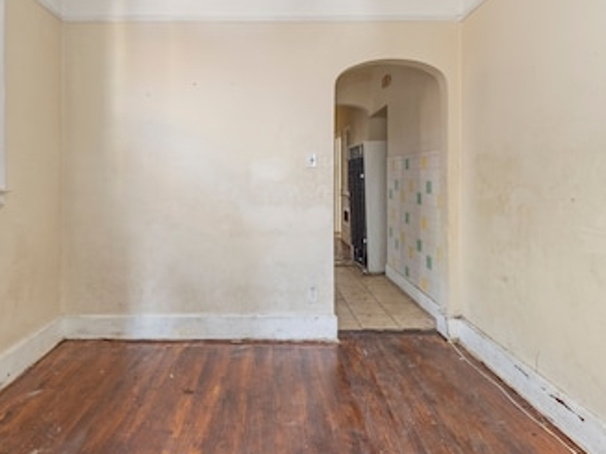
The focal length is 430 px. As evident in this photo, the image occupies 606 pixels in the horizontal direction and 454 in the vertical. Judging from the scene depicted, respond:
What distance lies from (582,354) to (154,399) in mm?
2174

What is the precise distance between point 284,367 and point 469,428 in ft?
3.75

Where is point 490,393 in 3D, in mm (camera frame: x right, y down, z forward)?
(1059, 932, 2580)

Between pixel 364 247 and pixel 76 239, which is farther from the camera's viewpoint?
pixel 364 247

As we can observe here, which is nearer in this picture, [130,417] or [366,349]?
[130,417]

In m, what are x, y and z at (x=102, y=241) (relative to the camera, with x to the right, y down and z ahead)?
(-1.53, 0.10, 3.25)

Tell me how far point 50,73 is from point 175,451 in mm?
2630

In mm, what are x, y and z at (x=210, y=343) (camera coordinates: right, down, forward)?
(-691, 843, 3242)

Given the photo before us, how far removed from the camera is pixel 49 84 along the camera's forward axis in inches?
116

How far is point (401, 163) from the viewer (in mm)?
4579

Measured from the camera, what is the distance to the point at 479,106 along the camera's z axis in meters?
2.97

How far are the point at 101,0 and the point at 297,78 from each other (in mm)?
1579

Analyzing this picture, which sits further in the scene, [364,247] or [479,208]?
[364,247]

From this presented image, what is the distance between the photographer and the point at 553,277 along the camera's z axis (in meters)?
2.27

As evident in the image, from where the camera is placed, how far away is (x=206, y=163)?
323cm

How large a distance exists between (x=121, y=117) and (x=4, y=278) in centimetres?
135

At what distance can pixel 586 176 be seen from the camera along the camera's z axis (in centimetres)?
200

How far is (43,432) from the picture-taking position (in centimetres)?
212

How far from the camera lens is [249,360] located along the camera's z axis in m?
2.98

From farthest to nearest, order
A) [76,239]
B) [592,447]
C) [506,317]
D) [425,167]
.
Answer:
[425,167]
[76,239]
[506,317]
[592,447]

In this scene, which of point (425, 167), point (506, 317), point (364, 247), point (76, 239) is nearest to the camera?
point (506, 317)

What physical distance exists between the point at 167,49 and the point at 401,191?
2729 millimetres

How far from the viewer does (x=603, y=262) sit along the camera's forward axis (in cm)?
193
